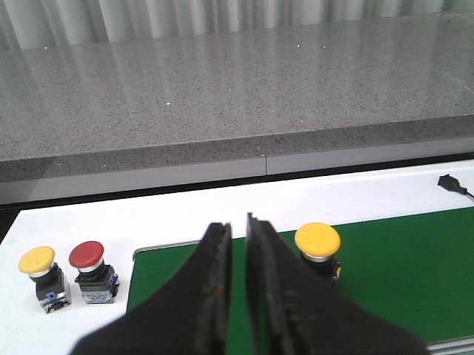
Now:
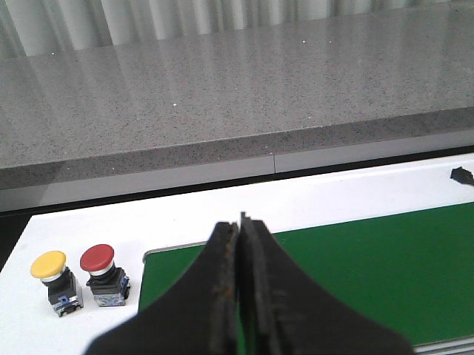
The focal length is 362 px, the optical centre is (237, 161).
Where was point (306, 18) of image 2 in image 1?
[300, 22]
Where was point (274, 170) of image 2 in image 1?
[265, 172]
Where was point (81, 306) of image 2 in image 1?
[69, 303]
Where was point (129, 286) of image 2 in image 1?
[117, 284]
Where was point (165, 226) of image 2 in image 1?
[155, 225]
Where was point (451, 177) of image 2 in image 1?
[438, 184]
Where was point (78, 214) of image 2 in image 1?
[67, 211]
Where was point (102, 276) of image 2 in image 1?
[91, 273]
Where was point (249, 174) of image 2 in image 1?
[240, 176]
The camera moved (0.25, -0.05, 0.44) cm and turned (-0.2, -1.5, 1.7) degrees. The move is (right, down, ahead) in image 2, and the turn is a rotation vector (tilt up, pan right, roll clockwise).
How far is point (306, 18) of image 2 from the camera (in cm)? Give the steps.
Match in image 1: (300, 22)
Lens distortion: small
Corrected for the turn = (300, 22) rotated by (0.2, 1.5, -1.7) degrees = (306, 18)
Disparity in x = 306 - 306 = 0 px, too small to triangulate
Depth ~ 110.9 cm
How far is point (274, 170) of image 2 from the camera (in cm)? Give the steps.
Match in image 1: (265, 172)
Lens distortion: small
Corrected for the turn = (265, 172) rotated by (0.2, 1.5, -1.7) degrees = (275, 170)
Disparity in x = 275 - 274 = 1 px, too small to triangulate
Depth ~ 61.9 cm
